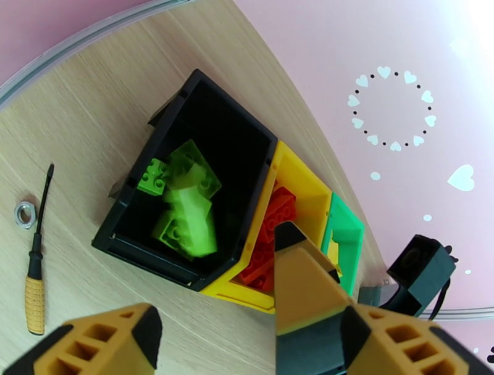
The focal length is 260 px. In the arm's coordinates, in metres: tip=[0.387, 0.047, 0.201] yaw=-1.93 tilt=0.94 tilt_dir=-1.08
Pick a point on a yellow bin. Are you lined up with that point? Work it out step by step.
Yellow bin: pixel (302, 185)
Going straight down, the gripper lands at: (122, 264)
Offset right in the picture ≈ 0.209 m
Offset up in the picture ≈ 0.099 m
Picture right, in the arm's axes = (cos(yaw), sin(yaw)) = (cos(-1.93), sin(-1.93)) = (-0.352, -0.936)
Picture up, in the arm's axes = (-sin(yaw), cos(yaw)) = (0.936, -0.352)
Move = offset right · picture right + offset up · picture up = 0.209 · (-0.352, -0.936) + 0.099 · (0.936, -0.352) = (0.019, -0.230) m
Goal = tip + move = (0.387, 0.047) + (0.019, -0.230) = (0.406, -0.183) m
Distance to move = √(0.019² + (-0.230)²) = 0.231 m
Lined up (within 0.02 m)? 0.231 ≥ 0.02, so no
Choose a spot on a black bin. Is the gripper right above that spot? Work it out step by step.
Black bin: pixel (238, 133)
Going straight down, the gripper lands at: (122, 264)
Offset right in the picture ≈ 0.104 m
Offset up in the picture ≈ 0.144 m
Picture right, in the arm's axes = (cos(yaw), sin(yaw)) = (cos(-1.93), sin(-1.93)) = (-0.352, -0.936)
Picture up, in the arm's axes = (-sin(yaw), cos(yaw)) = (0.936, -0.352)
Move = offset right · picture right + offset up · picture up = 0.104 · (-0.352, -0.936) + 0.144 · (0.936, -0.352) = (0.098, -0.148) m
Goal = tip + move = (0.387, 0.047) + (0.098, -0.148) = (0.485, -0.101) m
Distance to move = √(0.098² + (-0.148)²) = 0.178 m
Lined up (within 0.02 m)? 0.178 ≥ 0.02, so no
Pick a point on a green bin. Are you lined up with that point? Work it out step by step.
Green bin: pixel (346, 226)
Going straight down, the gripper lands at: (122, 264)
Offset right in the picture ≈ 0.330 m
Offset up in the picture ≈ 0.047 m
Picture right, in the arm's axes = (cos(yaw), sin(yaw)) = (cos(-1.93), sin(-1.93)) = (-0.352, -0.936)
Picture up, in the arm's axes = (-sin(yaw), cos(yaw)) = (0.936, -0.352)
Move = offset right · picture right + offset up · picture up = 0.330 · (-0.352, -0.936) + 0.047 · (0.936, -0.352) = (-0.072, -0.325) m
Goal = tip + move = (0.387, 0.047) + (-0.072, -0.325) = (0.315, -0.278) m
Distance to move = √((-0.072)² + (-0.325)²) = 0.333 m
Lined up (within 0.02 m)? 0.333 ≥ 0.02, so no
